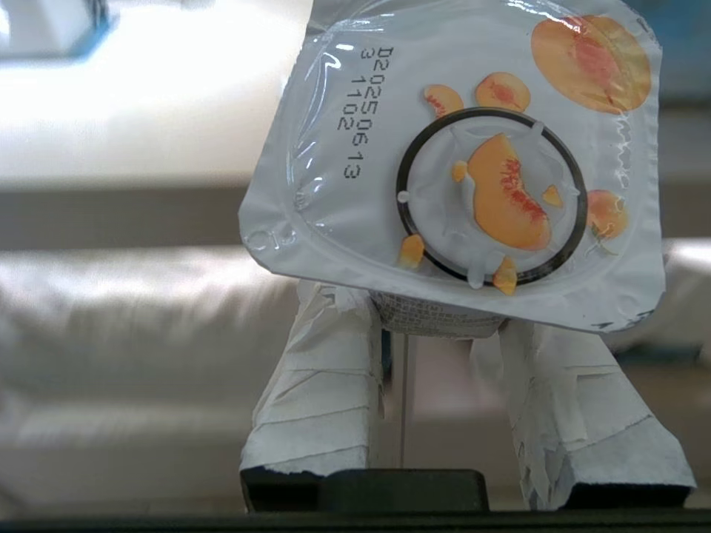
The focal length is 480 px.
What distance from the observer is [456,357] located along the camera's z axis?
88.6cm

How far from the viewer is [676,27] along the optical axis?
0.584m

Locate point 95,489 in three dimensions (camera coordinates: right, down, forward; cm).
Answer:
(-52.4, 45.2, 101.3)

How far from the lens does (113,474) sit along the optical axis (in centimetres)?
96.2

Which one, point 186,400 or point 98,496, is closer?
point 186,400

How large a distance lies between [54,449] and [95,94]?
0.621 meters

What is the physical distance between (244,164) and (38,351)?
0.587m

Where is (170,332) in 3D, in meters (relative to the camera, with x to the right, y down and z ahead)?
(-0.295, 0.106, 0.797)

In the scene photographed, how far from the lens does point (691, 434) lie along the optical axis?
2.822 feet

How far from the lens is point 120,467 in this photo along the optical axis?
3.056ft

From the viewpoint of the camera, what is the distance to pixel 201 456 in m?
0.900

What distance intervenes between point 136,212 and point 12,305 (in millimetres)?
467

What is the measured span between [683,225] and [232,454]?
0.797 meters

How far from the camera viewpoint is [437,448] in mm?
896

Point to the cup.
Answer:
(459, 170)

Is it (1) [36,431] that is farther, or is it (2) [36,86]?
(1) [36,431]

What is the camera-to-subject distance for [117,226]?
1.690 ft

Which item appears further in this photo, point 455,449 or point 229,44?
point 455,449
